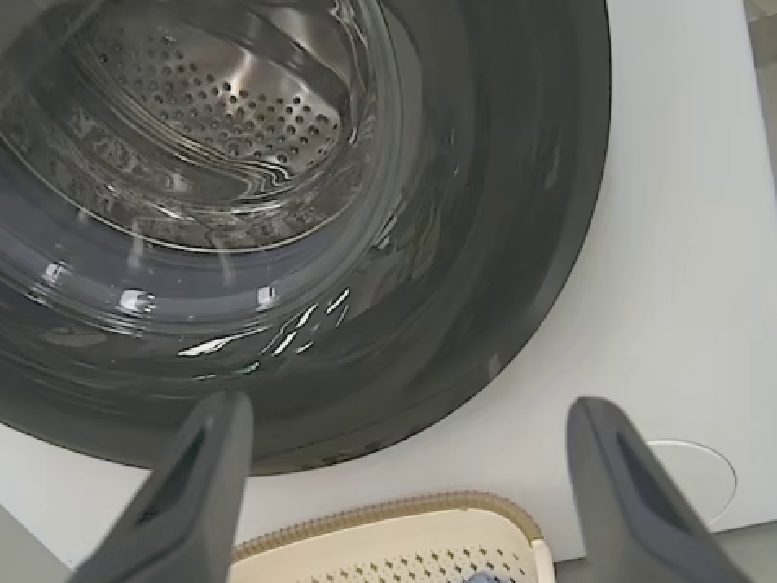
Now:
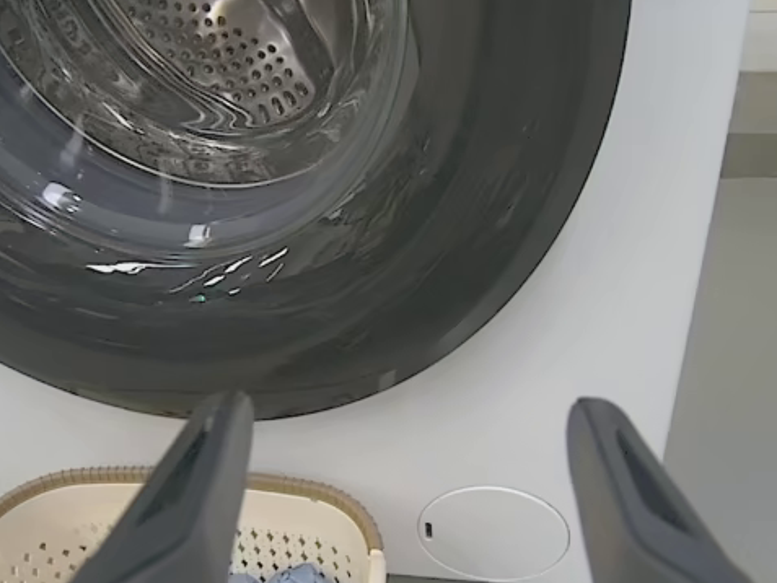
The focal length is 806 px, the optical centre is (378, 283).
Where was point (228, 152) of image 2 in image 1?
[284, 208]
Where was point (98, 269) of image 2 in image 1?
[185, 355]
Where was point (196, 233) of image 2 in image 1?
[263, 296]
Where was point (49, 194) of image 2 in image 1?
[126, 301]
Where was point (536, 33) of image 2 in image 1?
out of view
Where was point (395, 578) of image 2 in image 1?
[565, 564]
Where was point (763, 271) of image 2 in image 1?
out of view
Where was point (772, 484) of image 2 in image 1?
out of view
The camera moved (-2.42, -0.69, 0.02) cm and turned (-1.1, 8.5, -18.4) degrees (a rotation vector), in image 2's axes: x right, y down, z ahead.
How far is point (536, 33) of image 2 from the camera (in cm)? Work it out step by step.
In image 1: out of view, so can't triangulate
Depth by eye ≈ 33.1 cm
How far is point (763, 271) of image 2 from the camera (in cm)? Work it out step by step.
In image 1: out of view, so can't triangulate
Depth by eye ≈ 93.5 cm
